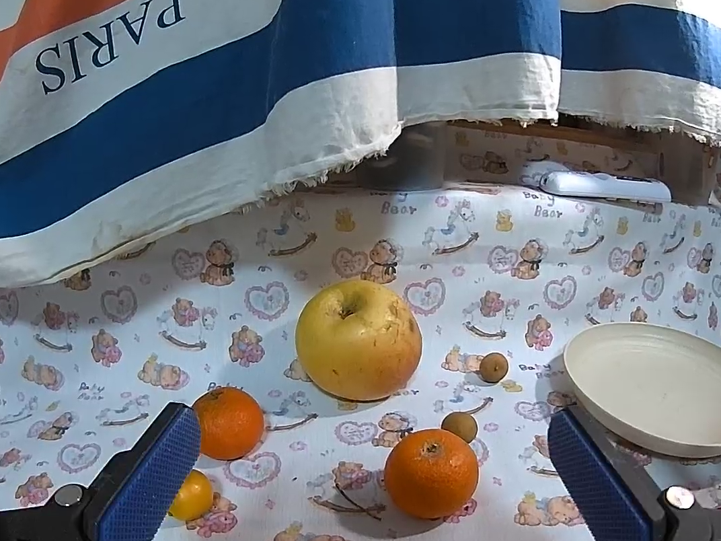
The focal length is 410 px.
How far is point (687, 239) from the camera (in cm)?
36.3
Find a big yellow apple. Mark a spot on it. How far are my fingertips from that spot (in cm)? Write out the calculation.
Where the fingertips would meet: pixel (370, 394), depth ~ 13.1 cm
Big yellow apple: pixel (356, 334), depth ~ 26.5 cm
Ahead = object depth - fingertip depth = 26.5 - 13.1 = 13.4 cm
Right of the fingertips ~ -0.9 cm
Down from the fingertips ~ -0.4 cm
Straight-line distance = sqrt(ahead**2 + right**2 + down**2) = sqrt(13.4**2 + (-0.9)**2 + (-0.4)**2) = 13.4 cm
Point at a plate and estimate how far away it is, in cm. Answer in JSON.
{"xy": [670, 391], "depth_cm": 27.1}
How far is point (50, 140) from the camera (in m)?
0.217
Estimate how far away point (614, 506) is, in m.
0.065
